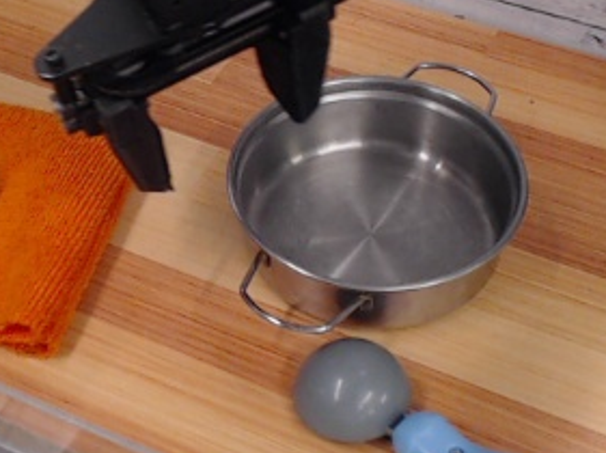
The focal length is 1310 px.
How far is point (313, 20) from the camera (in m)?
0.408
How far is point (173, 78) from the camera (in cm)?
40.8
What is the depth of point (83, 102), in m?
0.398
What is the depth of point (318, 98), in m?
0.437
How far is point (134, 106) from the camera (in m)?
0.394
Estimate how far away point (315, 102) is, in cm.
43.8
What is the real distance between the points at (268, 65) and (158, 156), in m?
0.058
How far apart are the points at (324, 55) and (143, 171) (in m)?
0.069
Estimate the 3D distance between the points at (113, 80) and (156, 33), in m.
0.021
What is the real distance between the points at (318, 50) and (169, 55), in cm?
4.9
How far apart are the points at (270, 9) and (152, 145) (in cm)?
5.7
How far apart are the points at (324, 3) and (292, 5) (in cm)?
1.0
